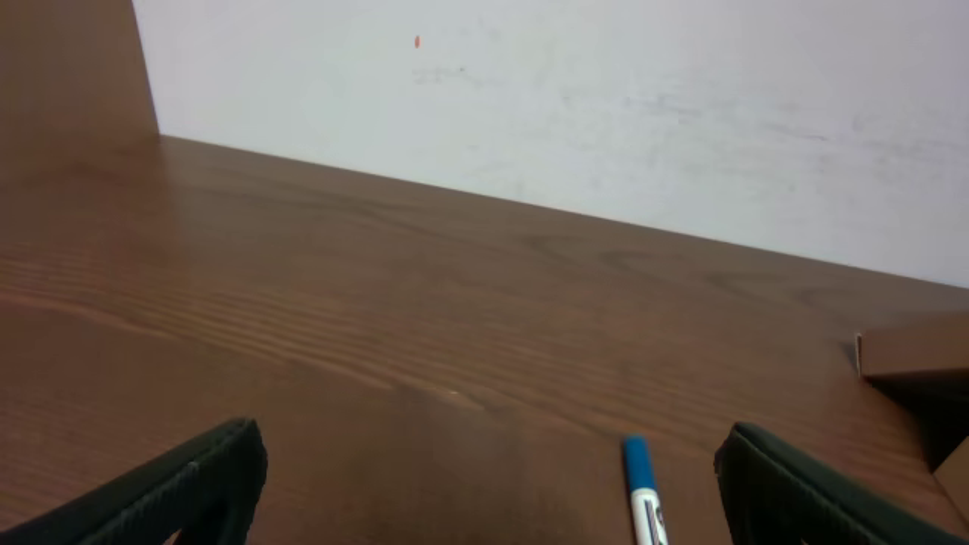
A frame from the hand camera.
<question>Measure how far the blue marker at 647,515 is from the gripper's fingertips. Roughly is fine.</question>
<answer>The blue marker at 647,515 is 205 millimeters away.</answer>
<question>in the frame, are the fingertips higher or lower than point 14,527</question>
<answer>The fingertips are higher in the frame.</answer>
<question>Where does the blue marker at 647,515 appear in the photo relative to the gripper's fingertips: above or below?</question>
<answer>In the photo, the blue marker at 647,515 is below the gripper's fingertips.</answer>
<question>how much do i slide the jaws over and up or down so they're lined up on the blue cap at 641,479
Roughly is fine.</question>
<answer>87 millimeters right and 154 millimeters down to line up with the blue cap at 641,479.</answer>
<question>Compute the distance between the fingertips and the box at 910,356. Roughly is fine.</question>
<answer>The gap is 431 millimeters.</answer>
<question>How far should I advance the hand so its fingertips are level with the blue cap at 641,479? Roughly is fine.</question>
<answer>127 millimeters ahead.</answer>
